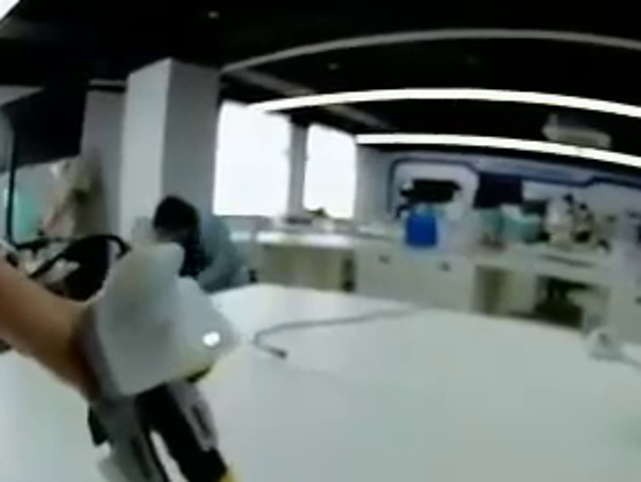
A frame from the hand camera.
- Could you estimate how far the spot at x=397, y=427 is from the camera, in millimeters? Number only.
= 489
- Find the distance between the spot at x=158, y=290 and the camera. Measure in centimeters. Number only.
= 24.2
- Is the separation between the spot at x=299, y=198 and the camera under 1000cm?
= Yes.
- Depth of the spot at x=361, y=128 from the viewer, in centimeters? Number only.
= 582.3
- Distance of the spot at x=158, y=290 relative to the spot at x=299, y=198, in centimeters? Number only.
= 528.5
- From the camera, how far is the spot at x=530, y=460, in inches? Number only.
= 15.9
